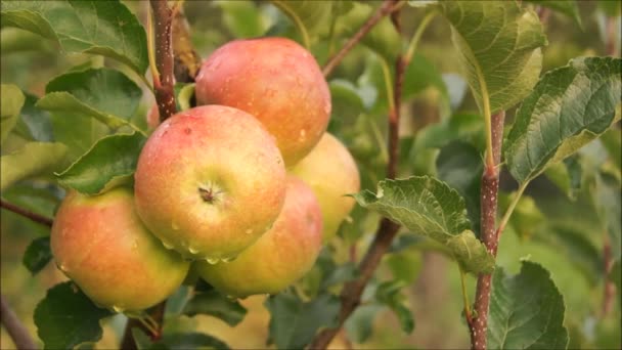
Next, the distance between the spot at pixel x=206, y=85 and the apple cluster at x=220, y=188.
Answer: Roughly 91 millimeters
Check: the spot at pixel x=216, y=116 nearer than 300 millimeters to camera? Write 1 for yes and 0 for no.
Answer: 0
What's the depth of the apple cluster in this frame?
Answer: Roughly 616 millimeters
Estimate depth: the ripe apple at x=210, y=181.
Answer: Roughly 617 millimeters
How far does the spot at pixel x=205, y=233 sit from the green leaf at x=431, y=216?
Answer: Roughly 110 millimeters
